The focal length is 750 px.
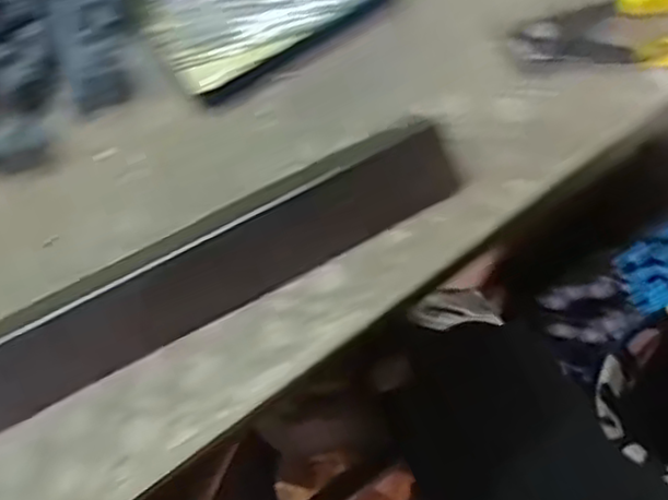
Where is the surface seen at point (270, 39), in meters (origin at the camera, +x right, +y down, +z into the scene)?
(-0.034, -0.111, 0.400)

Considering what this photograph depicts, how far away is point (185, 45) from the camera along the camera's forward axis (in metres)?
0.394

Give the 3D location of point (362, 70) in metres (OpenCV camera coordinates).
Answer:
(0.014, -0.092, 0.388)

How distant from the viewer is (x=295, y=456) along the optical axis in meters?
0.970

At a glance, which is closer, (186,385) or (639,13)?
(186,385)

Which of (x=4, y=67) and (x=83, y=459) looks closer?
(x=83, y=459)

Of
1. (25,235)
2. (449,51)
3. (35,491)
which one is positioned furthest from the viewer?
(449,51)

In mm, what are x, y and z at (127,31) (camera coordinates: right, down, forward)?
(-108, -113, 389)

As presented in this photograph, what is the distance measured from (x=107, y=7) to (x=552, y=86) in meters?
0.231

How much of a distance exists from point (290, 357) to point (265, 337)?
0.015 m

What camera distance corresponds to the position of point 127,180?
36.8 cm

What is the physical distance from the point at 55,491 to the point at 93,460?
20 millimetres

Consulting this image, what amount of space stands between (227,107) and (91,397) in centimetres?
16.2

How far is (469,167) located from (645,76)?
0.100m

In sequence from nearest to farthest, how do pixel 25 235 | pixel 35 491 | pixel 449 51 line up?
pixel 35 491, pixel 25 235, pixel 449 51

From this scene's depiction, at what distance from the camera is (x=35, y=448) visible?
0.306 metres

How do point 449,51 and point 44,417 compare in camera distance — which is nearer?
point 44,417

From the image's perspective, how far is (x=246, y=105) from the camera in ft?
1.264

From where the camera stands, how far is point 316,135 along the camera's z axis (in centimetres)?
37.5

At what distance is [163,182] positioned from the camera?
1.208 feet

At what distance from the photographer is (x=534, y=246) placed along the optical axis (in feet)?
3.228

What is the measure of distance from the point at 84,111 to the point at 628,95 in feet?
0.888

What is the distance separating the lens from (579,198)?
98.6 centimetres
